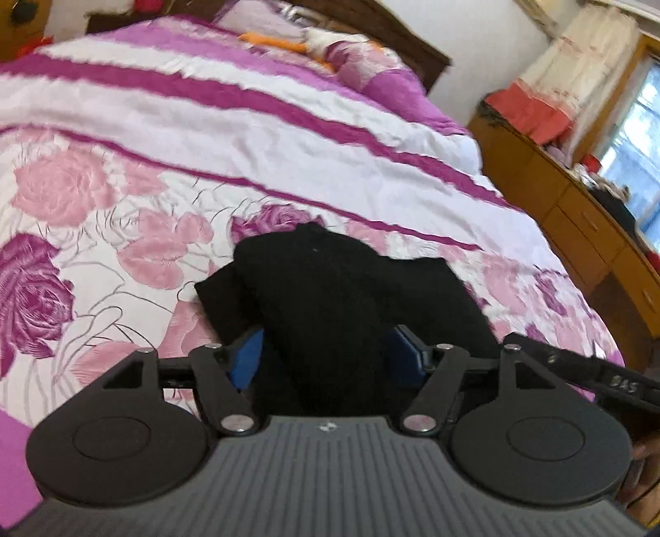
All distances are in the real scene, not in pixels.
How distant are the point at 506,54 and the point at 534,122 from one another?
683 mm

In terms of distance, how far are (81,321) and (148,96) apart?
0.347 meters

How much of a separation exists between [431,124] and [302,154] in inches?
30.23

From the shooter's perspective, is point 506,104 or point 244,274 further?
point 506,104

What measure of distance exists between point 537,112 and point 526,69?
0.566 m

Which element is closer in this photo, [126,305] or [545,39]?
[126,305]

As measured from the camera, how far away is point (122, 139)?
0.271 meters

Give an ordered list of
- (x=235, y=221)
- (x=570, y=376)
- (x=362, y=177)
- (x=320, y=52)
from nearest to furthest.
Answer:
(x=570, y=376) < (x=235, y=221) < (x=362, y=177) < (x=320, y=52)

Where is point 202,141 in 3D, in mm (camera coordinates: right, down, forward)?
(-154, -143, 336)

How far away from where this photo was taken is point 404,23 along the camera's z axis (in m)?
1.615

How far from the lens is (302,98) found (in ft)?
2.121

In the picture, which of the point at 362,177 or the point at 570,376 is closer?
the point at 570,376

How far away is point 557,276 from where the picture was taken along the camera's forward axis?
2.053 feet

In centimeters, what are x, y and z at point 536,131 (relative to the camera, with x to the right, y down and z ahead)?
(148.0, -90.9, 169.9)

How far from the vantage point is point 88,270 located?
164 mm

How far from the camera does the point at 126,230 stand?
20.5 centimetres

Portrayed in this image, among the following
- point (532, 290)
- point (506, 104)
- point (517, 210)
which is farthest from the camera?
point (506, 104)

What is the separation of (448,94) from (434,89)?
0.445 feet

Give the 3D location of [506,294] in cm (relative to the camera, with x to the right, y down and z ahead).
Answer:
(26.6, 5.2, 40.6)

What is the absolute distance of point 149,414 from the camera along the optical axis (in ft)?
0.183

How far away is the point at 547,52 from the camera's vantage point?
160.3 cm

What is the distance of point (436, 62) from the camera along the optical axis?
183.4 centimetres

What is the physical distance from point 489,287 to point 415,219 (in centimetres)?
14.8
